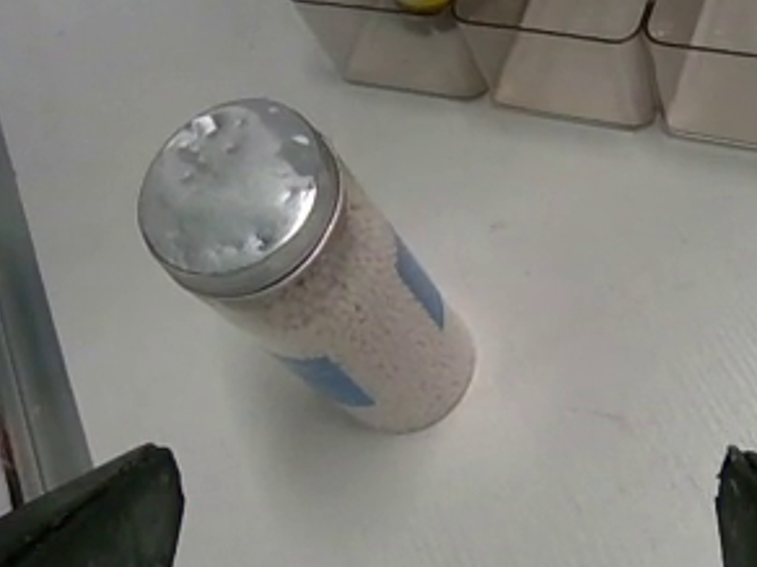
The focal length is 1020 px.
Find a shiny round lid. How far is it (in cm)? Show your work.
Location: (239, 198)
Opposite edges: (167, 271), (310, 128)
Size in the image = √((310 − 167)² + (271 − 128)²) = 202 px
Real size ≈ 5.6 cm
Distance from the camera = focal length × real size / size in the image = 1020 × 5.6 / 202 = 28.3 cm
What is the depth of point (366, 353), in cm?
33.6
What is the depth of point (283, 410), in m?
0.424
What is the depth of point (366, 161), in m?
0.459
